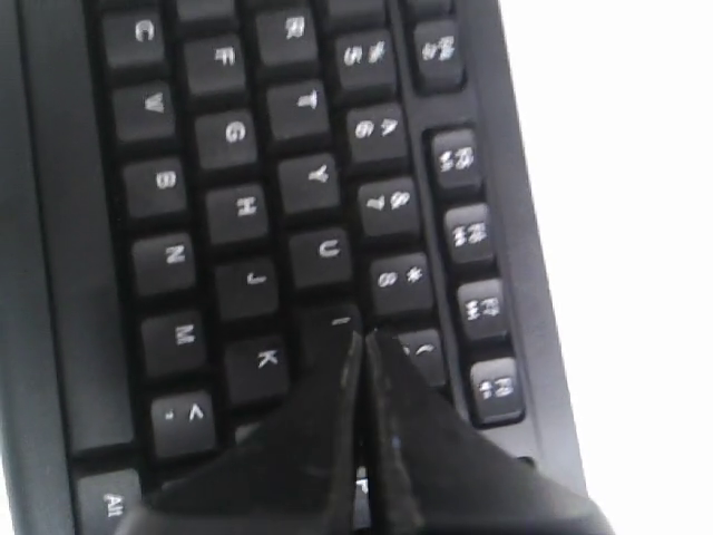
### For this image, determine the depth of point (371,229). Report lengths in mm. Roughly is fine.
The camera is separated from point (371,229) by 136 millimeters.

### Which is closer to the camera if you compare point (691,294) and point (105,308)?
Of point (105,308) and point (691,294), the one nearer the lens is point (105,308).

### Which is closer to where the photo was taken from, point (40,490) or point (648,155)?
Of point (40,490) and point (648,155), the shallower in depth is point (40,490).

### What's the depth to point (149,321) in mm? Roughly is fine.
Along the camera's viewing axis, point (149,321) is 132 millimeters out.

### Let me know the depth of point (154,214). Report lengths in mm. Roughly is fine.
In this image, the depth of point (154,214) is roughly 135 millimeters.

### Length of the straight line joining point (648,155) and point (149,321) in mm? Roughly is fine.
The distance from point (648,155) to point (149,321) is 146 millimeters.

### Quick check: how far is point (40,490) from point (691,294) in mm? Roughly is fine.
The vector from point (40,490) to point (691,294) has a length of 179 millimeters.

